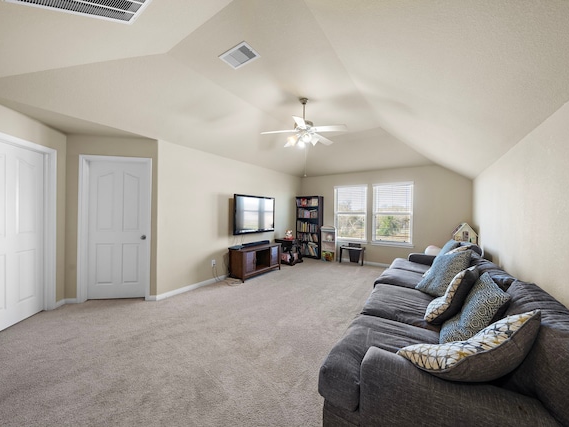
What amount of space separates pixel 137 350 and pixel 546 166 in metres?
3.57

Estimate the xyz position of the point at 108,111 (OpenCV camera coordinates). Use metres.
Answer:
(-2.06, -1.19, 2.81)

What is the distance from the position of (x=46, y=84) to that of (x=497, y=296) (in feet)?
13.2

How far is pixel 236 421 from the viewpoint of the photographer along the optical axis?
1477mm

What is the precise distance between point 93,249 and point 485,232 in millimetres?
5628

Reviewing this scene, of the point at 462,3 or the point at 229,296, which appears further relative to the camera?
the point at 229,296

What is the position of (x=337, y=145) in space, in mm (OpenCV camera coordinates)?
(1196, -1540, 5448)

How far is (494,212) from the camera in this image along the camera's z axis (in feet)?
9.79

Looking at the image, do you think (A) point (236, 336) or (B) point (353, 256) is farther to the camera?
(B) point (353, 256)

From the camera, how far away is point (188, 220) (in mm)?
3969

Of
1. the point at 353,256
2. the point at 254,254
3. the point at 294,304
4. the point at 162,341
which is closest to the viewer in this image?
the point at 162,341

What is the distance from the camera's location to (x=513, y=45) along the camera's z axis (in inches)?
43.3

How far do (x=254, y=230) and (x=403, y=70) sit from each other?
12.8ft

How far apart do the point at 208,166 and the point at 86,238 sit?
81.5 inches

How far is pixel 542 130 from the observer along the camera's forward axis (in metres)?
1.68

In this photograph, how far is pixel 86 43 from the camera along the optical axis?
1.98 metres

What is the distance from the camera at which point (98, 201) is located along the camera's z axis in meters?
3.42

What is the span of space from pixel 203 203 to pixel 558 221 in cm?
415

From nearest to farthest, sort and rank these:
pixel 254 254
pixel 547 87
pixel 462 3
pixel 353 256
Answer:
1. pixel 462 3
2. pixel 547 87
3. pixel 254 254
4. pixel 353 256

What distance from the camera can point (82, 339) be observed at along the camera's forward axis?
238cm

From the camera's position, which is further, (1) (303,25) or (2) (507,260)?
(2) (507,260)

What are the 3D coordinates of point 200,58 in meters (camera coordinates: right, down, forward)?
(-0.88, -1.61, 2.50)

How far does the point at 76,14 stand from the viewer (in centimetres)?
156
